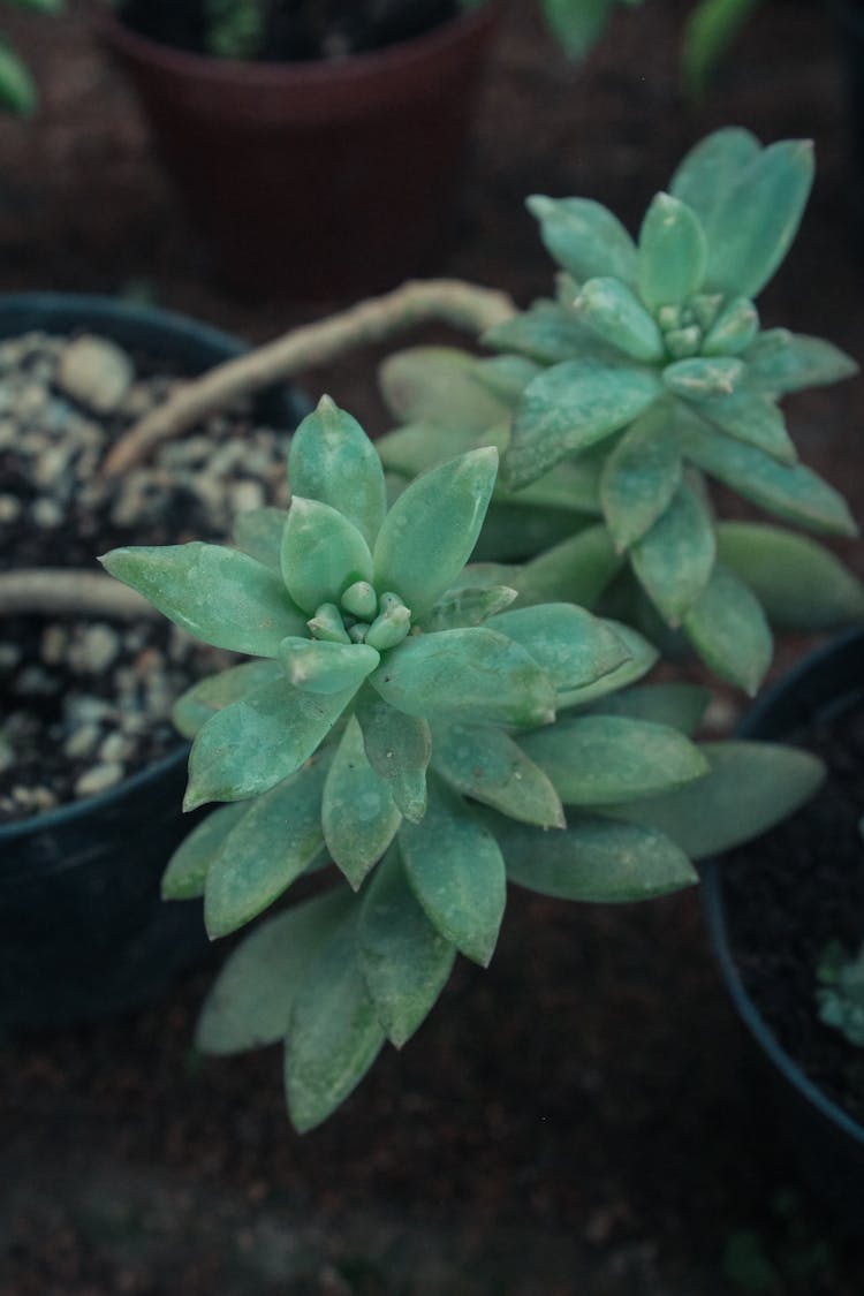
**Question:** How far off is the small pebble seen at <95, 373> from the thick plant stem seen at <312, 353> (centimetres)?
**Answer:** 6.8

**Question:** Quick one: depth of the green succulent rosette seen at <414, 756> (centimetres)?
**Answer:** 31.6

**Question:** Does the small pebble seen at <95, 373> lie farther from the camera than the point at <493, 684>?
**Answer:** yes

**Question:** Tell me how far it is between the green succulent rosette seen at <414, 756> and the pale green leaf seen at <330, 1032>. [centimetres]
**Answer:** 6.0

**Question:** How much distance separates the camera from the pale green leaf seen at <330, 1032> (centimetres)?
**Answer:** 35.0

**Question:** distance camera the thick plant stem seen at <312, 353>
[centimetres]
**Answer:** 42.4

